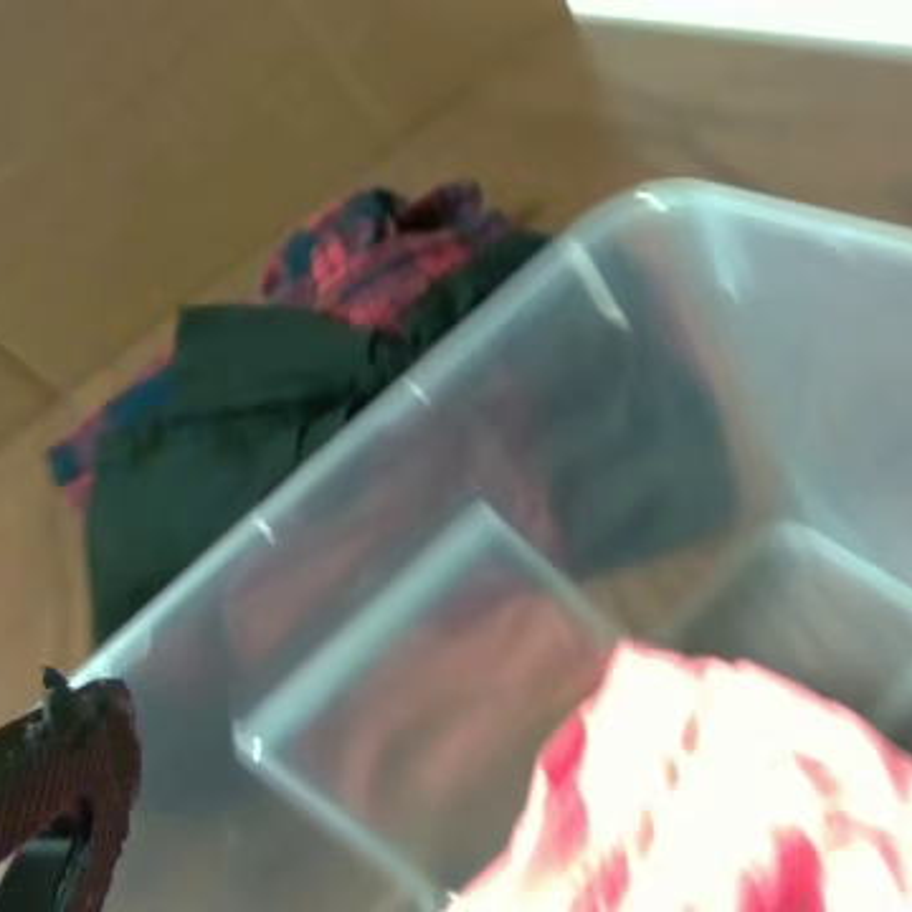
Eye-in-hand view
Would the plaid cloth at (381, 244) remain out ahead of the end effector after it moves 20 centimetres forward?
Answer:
Yes.
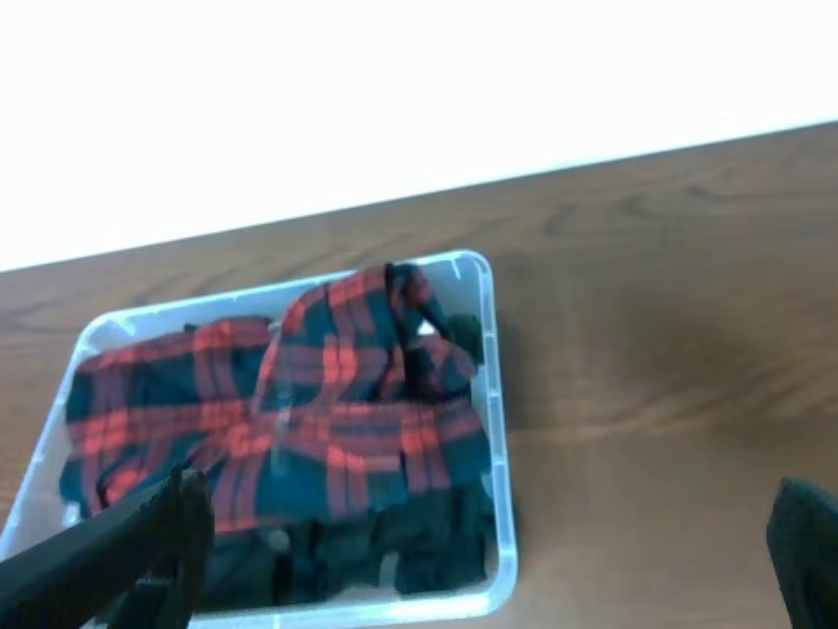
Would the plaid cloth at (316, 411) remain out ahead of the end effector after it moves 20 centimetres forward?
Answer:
Yes.
